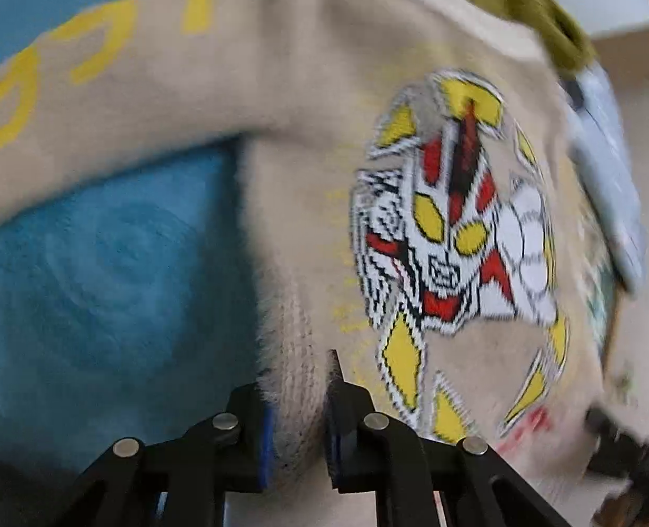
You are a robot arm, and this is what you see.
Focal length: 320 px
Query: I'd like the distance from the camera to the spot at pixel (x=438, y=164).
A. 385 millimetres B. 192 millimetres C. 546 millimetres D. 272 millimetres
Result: B
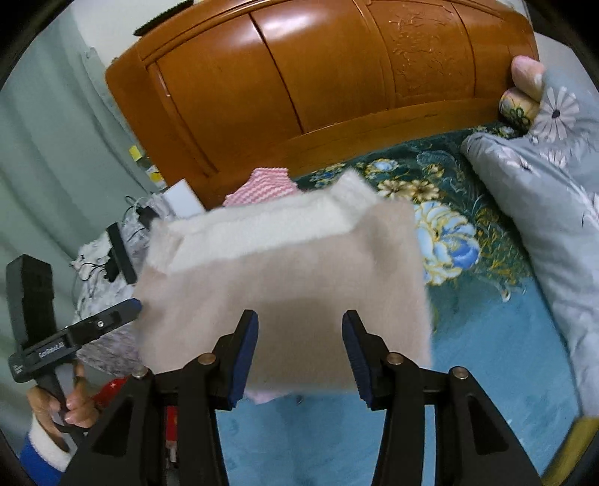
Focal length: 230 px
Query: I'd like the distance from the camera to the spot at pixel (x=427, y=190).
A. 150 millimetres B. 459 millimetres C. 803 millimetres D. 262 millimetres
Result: B
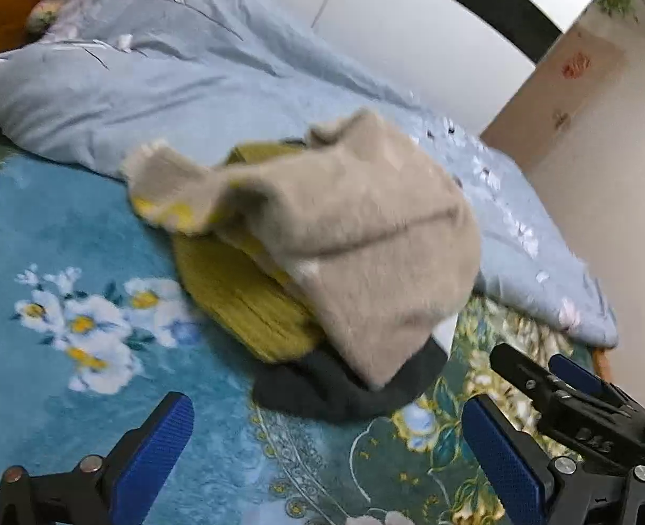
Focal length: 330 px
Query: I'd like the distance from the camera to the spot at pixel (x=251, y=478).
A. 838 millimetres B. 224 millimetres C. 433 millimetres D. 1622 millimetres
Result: B
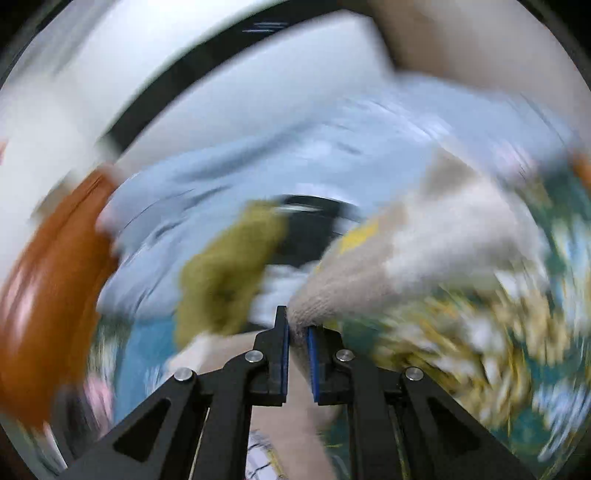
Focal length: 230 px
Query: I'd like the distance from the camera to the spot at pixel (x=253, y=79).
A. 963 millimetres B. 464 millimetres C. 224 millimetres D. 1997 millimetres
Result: A
